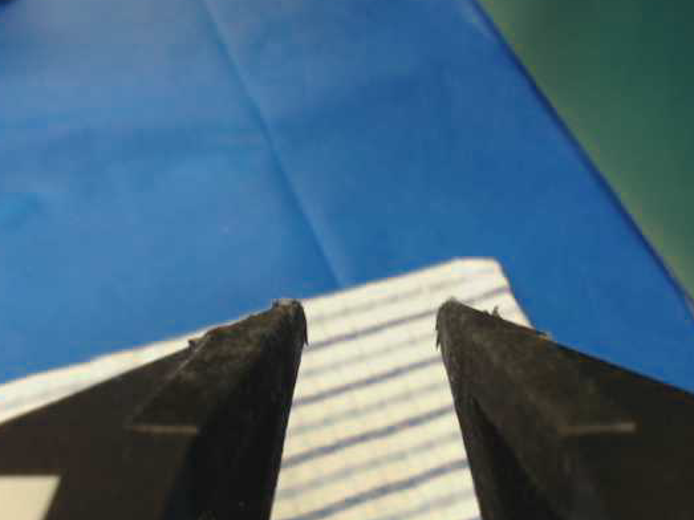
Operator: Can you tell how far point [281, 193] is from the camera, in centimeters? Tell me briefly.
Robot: The depth is 49.6 cm.
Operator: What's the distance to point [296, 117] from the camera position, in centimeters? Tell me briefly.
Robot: Somewhere near 54.0 cm.
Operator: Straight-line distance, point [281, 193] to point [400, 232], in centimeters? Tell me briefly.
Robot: I get 7.3 cm.
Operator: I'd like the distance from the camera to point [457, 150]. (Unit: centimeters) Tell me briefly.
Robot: Approximately 52.3 cm.
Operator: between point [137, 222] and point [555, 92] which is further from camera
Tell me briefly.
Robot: That's point [555, 92].
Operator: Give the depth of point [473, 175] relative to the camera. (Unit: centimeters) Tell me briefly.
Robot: Roughly 50.9 cm.
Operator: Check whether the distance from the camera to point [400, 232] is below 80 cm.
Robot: Yes
